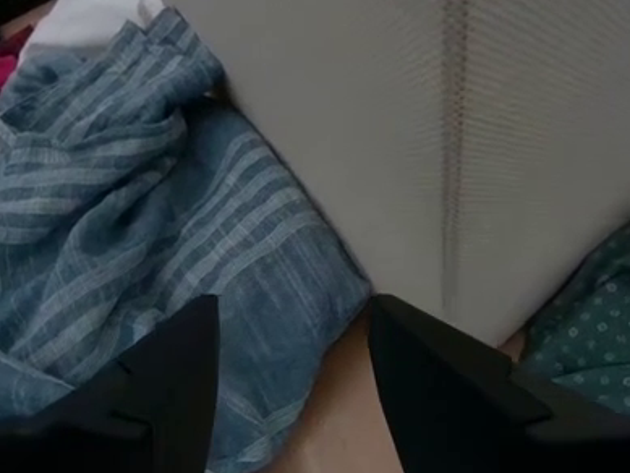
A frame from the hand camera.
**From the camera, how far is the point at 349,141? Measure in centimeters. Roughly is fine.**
roughly 17 centimeters

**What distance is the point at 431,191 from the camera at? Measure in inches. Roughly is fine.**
roughly 5 inches

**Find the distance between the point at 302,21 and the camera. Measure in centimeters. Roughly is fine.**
roughly 15 centimeters

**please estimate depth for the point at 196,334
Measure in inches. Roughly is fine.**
roughly 3 inches

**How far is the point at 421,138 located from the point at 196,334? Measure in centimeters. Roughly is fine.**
roughly 7 centimeters

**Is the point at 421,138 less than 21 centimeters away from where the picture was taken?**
yep

